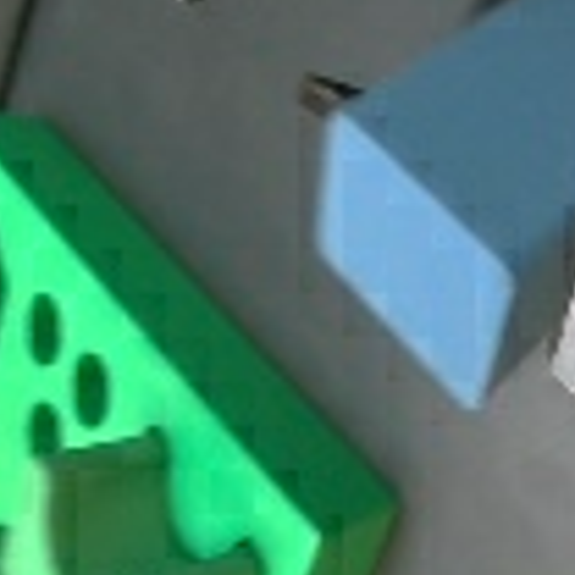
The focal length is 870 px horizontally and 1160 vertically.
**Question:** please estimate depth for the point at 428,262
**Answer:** About 17.8cm.

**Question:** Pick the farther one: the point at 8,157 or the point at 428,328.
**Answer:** The point at 8,157.

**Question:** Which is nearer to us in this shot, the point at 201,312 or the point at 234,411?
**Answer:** The point at 234,411.

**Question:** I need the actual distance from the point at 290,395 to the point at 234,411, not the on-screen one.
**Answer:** About 3.3cm.

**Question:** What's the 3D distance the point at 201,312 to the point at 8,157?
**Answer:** About 9.9cm.

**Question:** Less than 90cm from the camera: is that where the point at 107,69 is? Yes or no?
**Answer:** Yes.

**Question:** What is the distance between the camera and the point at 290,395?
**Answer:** About 32.4cm.

